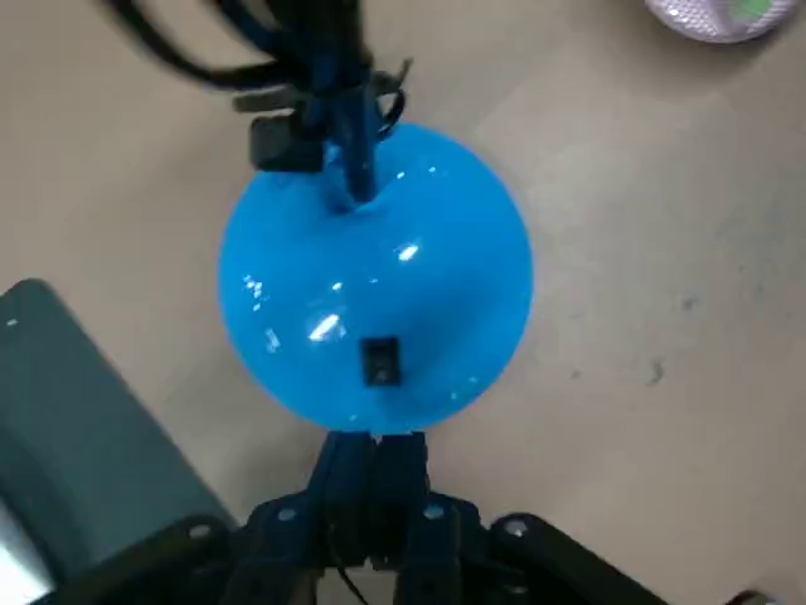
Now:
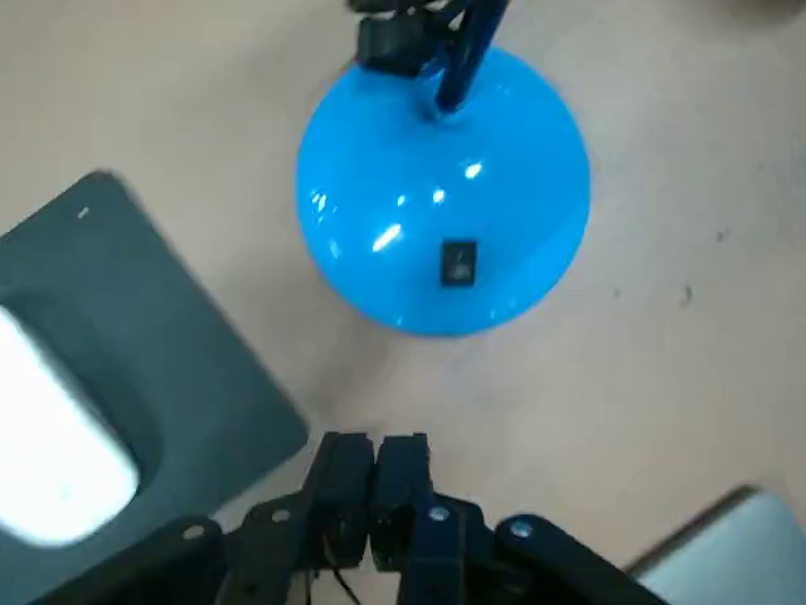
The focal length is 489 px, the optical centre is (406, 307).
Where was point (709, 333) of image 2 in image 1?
[686, 414]
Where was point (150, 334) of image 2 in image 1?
[80, 446]
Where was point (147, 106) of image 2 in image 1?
[73, 216]
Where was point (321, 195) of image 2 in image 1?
[239, 299]
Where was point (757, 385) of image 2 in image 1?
[750, 471]
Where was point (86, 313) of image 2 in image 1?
[16, 427]
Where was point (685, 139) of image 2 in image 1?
[637, 201]
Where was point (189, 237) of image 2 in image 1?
[116, 344]
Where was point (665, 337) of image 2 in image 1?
[634, 422]
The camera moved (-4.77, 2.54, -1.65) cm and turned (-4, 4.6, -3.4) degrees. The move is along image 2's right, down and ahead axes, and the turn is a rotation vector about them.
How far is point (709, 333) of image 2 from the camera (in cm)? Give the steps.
Same point in image 1: (686, 414)
Lens distortion: small
Corrected for the turn = (686, 414) rotated by (4, -4.6, 3.4) degrees = (627, 389)
Shift in x = 627 - 709 = -82 px
Pixels from centre = 627 - 406 = 221 px
Depth = (focal length * move right - pixels from centre * move ahead) / shift = (489 * (-4.77) - 221 * (-1.65)) / (-82) = (-2332.53 - (-364.65)) / (-82) = -1967.88 / (-82) = 24.0 cm
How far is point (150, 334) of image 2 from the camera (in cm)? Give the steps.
Same point in image 1: (80, 446)
Lens distortion: small
Corrected for the turn = (80, 446) rotated by (4, -4.6, 3.4) degrees = (19, 395)
Shift in x = 19 - 150 = -131 px
Pixels from centre = 19 - 406 = -387 px
Depth = (focal length * move right - pixels from centre * move ahead) / shift = (489 * (-4.77) - (-387) * (-1.65)) / (-131) = (-2332.53 - 638.55) / (-131) = -2971.08 / (-131) = 22.7 cm
